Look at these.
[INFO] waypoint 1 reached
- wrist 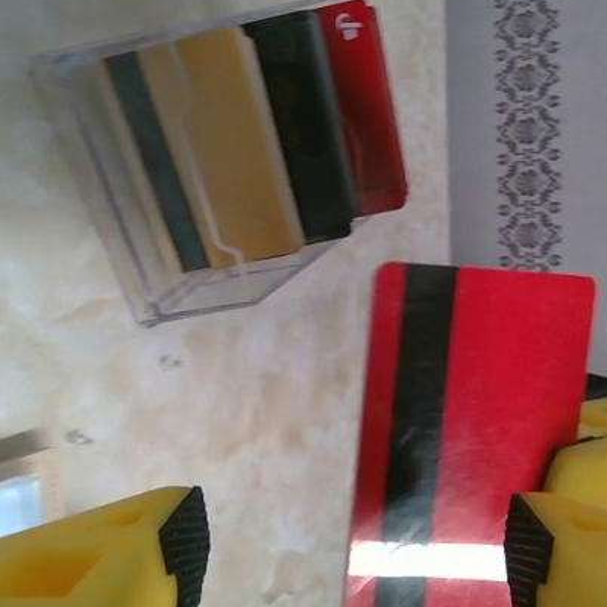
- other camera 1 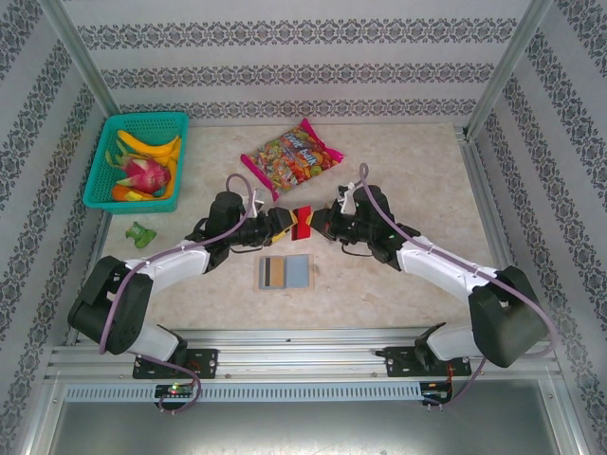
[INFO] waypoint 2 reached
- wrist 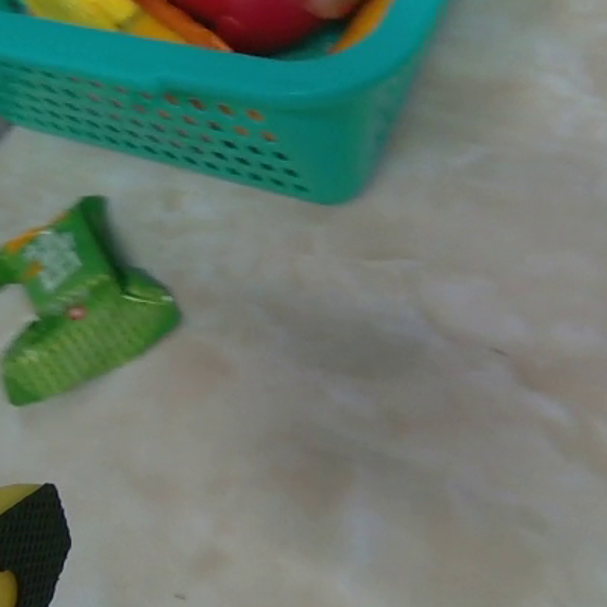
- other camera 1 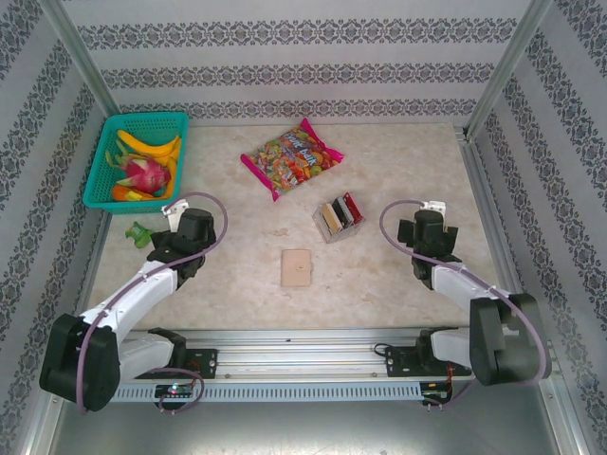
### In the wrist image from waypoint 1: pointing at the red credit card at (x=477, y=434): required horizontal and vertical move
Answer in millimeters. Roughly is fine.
Approximately 22 mm right and 2 mm up.

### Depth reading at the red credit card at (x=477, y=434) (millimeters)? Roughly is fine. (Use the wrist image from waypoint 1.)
It's 109 mm away.

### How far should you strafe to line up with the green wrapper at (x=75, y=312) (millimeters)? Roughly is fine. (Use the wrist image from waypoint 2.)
My estimate is 112 mm left.

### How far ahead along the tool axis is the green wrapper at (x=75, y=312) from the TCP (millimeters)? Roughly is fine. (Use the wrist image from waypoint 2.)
Around 139 mm forward.

